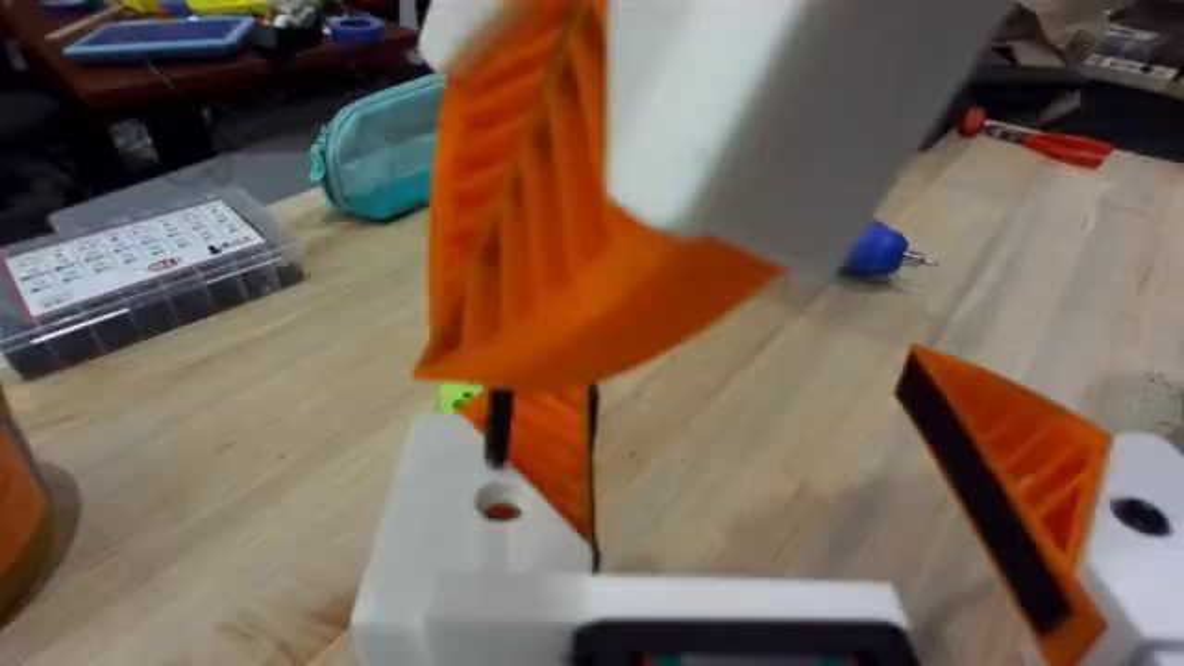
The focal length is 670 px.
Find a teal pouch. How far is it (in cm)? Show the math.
Location: (380, 148)
Endpoints: (364, 218), (379, 91)
Apparent size = sqrt((379 - 364)^2 + (218 - 91)^2) = 128 px
Physical size ≈ 11.1 cm
Distance = focal length * physical size / apparent size = 670 * 11.1 / 128 = 58.1 cm
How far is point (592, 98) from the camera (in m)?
0.11
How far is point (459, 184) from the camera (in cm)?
14.6
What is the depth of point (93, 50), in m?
1.26
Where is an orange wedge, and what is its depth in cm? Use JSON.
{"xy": [1009, 470], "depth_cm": 12.8}
